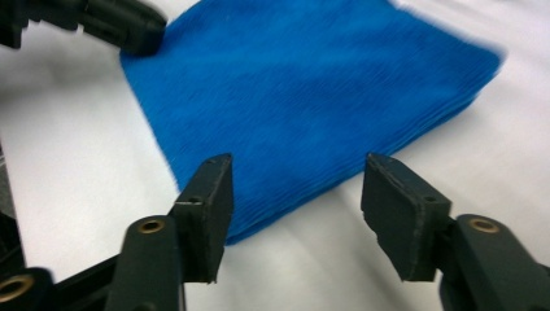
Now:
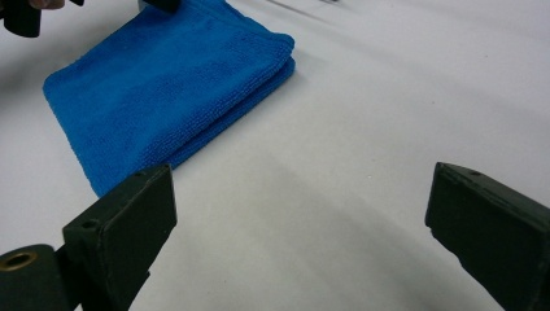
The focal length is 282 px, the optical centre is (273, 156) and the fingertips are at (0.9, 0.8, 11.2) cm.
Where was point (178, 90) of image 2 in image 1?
[307, 92]
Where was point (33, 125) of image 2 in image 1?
[101, 107]
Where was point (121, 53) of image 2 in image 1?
[223, 24]
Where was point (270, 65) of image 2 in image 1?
[453, 97]
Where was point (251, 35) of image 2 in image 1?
[423, 29]
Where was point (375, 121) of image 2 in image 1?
out of view
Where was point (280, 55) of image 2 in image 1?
[472, 82]
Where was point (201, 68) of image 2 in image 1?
[343, 66]
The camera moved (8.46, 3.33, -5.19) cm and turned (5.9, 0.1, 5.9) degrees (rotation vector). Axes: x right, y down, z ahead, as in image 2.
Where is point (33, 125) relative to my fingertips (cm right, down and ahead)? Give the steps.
Match in image 1: (101, 107)
Lens distortion: small
Without the rotation = (101, 107) rotated by (-5.9, -0.1, -5.9) degrees = (99, 154)
Parallax in x = 99 - 33 = 66 px
Pixels from centre = 99 - 273 = -174 px
Depth = (focal length · move right - pixels from centre · move ahead) / parallax = (282 · 8.46 - (-174) · (-5.19)) / 66 = (2385.72 - 903.06) / 66 = 1482.66 / 66 = 22.5 cm
Right of the camera ≈ -19.4 cm
Down from the camera ≈ -2.5 cm
From the fingertips = (right, down, depth) - fingertips = (-19.4, -2.5, 22.5) - (0.9, 0.8, 11.2) = (-20.3, -3.3, 11.3) cm
Is that point where the fingertips would close? no
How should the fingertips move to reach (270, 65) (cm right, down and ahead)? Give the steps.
Match in image 1: (453, 97)
Lens distortion: small
Without the rotation = (453, 97) rotated by (-5.9, -0.1, -5.9) degrees = (443, 109)
Parallax in x = 443 - 270 = 173 px
Pixels from centre = 443 - 273 = 170 px
Depth = (focal length · move right - pixels from centre · move ahead) / parallax = (282 · 8.46 - 170 · (-5.19)) / 173 = (2385.72 - (-882.3)) / 173 = 3268.02 / 173 = 18.9 cm
Right of the camera = (x - centre x) · depth / focal length = (270 - 273) · 18.9 / 282 = -0.2 cm
Down from the camera = (y - centre y) · depth / focal length = (65 - 156) · 18.9 / 282 = -6.1 cm
From the fingertips = (right, down, depth) - fingertips = (-0.2, -6.1, 18.9) - (0.9, 0.8, 11.2) = (-1.1, -6.9, 7.7) cm
Is that point where the fingertips would close? no
